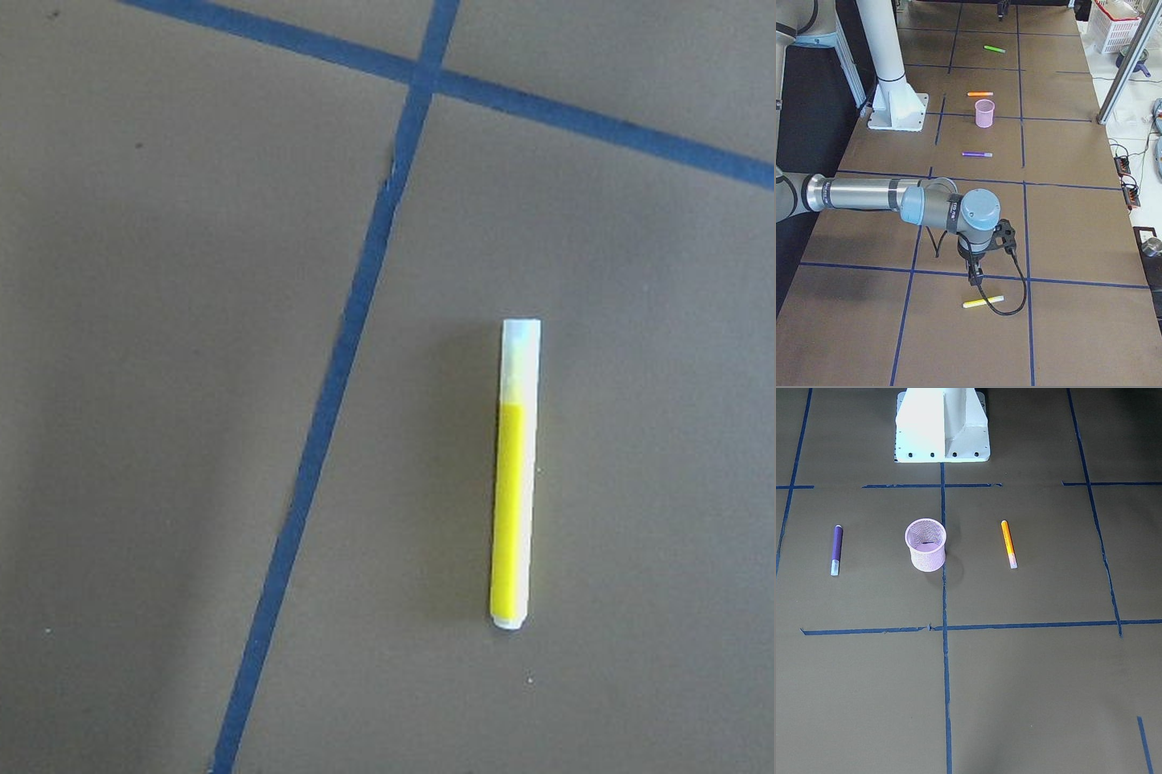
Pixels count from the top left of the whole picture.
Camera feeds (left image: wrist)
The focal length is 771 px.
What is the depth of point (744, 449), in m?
0.333
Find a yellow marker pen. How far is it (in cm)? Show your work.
Location: (512, 519)
Edges: (507, 630), (521, 320)
Span in the image = √((521 − 507)² + (630 − 320)²) = 310 px
Physical span ≈ 13.5 cm
Distance from the camera = focal length × physical span ÷ span in the image = 771 × 13.5 ÷ 310 = 33.6 cm
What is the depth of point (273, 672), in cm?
34.8
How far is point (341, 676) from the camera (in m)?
0.347
